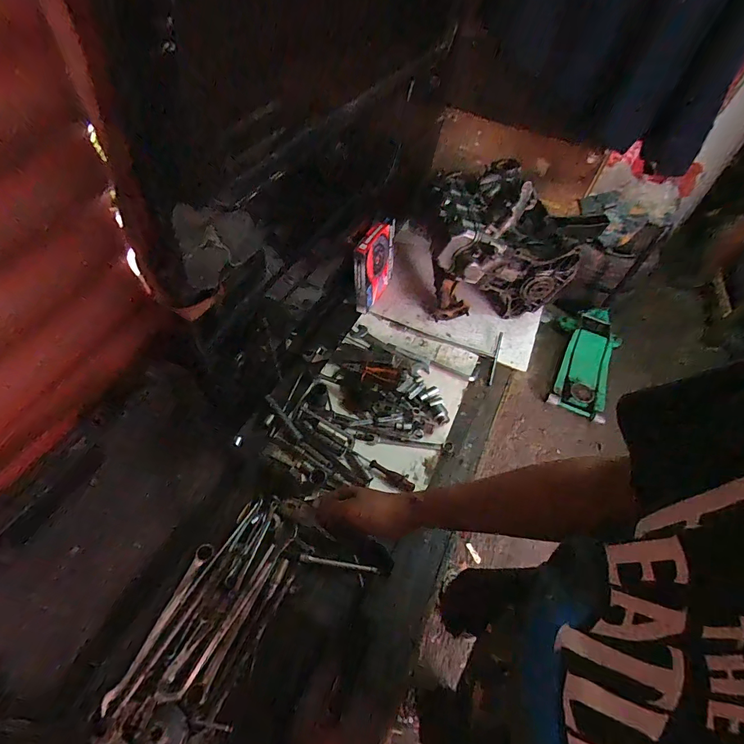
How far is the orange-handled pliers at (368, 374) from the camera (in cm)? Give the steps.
Opposite edges: (343, 365), (400, 380)
Real span parallel to the image plane: about 15.3 cm
Span in the image = sqrt((400 - 343)^2 + (380 - 365)^2) = 59 px
Focal length: about 400 px
Distance = focal length * real span / span in the image = 400 * 15.3 / 59 = 103.7 cm
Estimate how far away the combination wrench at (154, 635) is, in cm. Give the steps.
Opposite edges: (212, 546), (103, 718)
Real span parallel to the image plane: about 33.4 cm
Span in the image = sqrt((212 - 103)^2 + (718 - 546)^2) = 204 px
Distance = focal length * real span / span in the image = 400 * 33.4 / 204 = 65.5 cm
